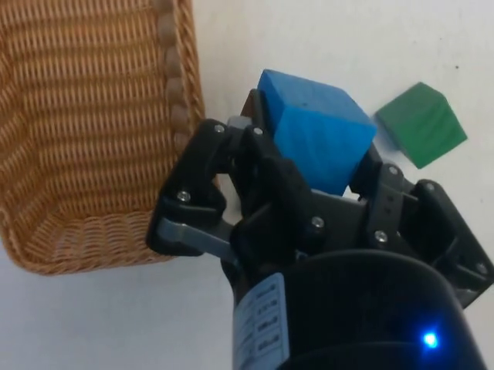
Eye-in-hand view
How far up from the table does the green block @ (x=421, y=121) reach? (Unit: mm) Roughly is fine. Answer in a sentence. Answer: It stands 50 millimetres high.
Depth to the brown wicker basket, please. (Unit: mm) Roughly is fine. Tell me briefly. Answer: About 413 millimetres.
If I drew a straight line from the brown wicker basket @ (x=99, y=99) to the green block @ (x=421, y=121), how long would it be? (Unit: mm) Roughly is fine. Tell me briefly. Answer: Best guess: 278 millimetres.
